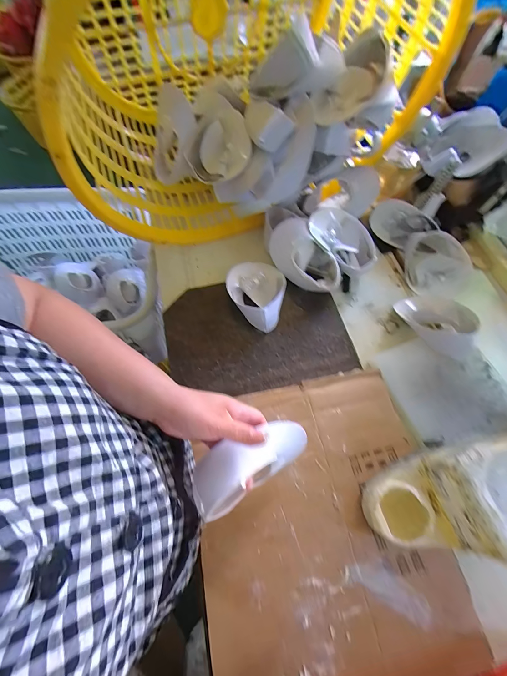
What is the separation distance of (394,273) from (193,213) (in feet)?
1.584

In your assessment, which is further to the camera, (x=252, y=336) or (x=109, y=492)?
(x=252, y=336)

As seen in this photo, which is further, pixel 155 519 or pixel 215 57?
pixel 215 57

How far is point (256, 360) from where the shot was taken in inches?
20.47

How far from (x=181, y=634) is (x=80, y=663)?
1.093 metres

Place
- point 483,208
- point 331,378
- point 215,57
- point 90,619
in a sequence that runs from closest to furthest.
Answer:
1. point 90,619
2. point 331,378
3. point 483,208
4. point 215,57

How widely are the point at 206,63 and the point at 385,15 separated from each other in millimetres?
394

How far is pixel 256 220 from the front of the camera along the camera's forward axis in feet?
2.204

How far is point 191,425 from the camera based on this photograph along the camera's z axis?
30.3 cm

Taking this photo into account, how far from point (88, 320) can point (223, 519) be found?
0.320m

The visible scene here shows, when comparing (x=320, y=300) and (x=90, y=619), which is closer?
(x=90, y=619)

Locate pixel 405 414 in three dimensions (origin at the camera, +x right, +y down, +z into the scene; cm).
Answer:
(25.8, 13.0, 48.0)

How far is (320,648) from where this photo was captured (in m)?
0.343

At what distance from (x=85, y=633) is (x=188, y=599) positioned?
1.071m

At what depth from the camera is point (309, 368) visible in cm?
51.0

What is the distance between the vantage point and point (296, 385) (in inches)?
19.27

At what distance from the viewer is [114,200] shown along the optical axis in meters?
0.554

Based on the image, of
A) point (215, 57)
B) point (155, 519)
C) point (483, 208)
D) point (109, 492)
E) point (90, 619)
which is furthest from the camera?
point (215, 57)

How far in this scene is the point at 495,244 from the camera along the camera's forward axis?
2.108 feet

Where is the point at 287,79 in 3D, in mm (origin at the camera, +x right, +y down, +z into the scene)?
(57, -431, 471)

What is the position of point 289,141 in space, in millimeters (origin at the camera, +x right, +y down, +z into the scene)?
(63, -346, 495)

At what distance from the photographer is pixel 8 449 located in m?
0.165

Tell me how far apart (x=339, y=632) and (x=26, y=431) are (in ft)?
1.404
